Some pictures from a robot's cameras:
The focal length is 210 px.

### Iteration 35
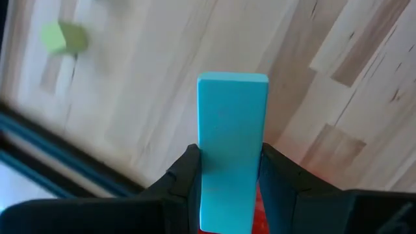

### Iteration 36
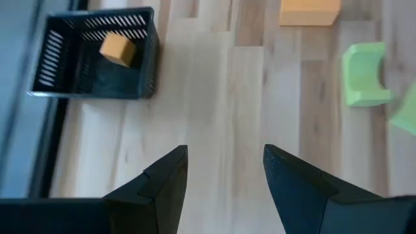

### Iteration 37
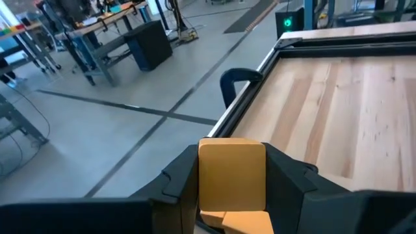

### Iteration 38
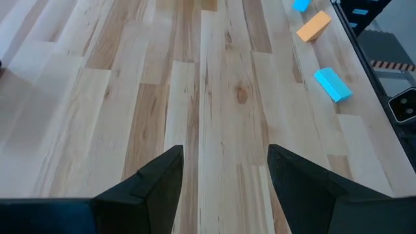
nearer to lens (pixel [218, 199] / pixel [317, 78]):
Pixel [218, 199]
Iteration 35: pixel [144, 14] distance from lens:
0.229 m
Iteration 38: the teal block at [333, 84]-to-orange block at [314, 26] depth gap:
0.059 m
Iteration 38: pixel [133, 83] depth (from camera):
0.306 m
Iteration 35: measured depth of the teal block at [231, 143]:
0.097 m
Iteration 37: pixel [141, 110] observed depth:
2.523 m
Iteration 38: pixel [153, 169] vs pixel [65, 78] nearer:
Pixel [153, 169]
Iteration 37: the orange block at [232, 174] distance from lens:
0.092 m
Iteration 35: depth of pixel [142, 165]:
0.271 m
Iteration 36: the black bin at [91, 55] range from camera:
0.313 m
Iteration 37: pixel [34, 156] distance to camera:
2.301 m
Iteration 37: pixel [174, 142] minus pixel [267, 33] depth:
-1.495 m
